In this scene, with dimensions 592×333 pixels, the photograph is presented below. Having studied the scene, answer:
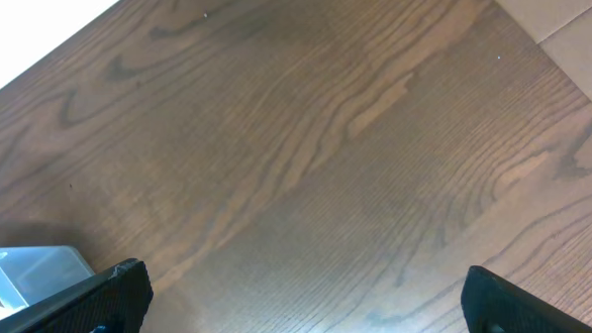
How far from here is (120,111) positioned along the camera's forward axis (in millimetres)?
437

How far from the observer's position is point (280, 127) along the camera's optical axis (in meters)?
0.426

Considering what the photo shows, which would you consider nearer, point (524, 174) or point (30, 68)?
point (524, 174)

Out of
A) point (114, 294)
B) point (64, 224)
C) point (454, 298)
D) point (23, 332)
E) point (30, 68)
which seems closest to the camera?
point (23, 332)

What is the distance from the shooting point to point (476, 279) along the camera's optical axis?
0.086 meters

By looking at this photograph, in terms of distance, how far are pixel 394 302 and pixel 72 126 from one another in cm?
47.3

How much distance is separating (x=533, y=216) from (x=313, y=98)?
0.315 metres

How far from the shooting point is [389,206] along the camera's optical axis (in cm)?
40.9

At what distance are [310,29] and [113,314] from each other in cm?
42.7

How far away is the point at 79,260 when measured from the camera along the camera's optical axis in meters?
0.406

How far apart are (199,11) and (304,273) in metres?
0.376

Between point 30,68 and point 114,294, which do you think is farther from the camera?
point 30,68

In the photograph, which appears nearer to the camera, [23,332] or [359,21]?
[23,332]

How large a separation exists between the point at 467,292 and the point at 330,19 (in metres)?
0.421

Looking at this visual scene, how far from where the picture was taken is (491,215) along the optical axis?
0.404 metres

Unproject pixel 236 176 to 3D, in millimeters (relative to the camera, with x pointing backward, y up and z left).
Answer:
(-421, -12, 75)

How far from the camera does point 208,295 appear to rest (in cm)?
40.4

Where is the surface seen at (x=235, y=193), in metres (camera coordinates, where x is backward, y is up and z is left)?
(-0.418, -0.034, 0.076)

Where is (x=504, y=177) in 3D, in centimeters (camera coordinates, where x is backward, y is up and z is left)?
(-40.9, -1.4, -26.5)

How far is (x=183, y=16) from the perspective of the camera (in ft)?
1.474

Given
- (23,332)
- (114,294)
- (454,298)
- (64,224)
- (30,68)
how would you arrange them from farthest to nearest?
(30,68), (64,224), (454,298), (114,294), (23,332)

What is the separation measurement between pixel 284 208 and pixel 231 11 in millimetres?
276

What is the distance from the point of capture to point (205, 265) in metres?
0.409
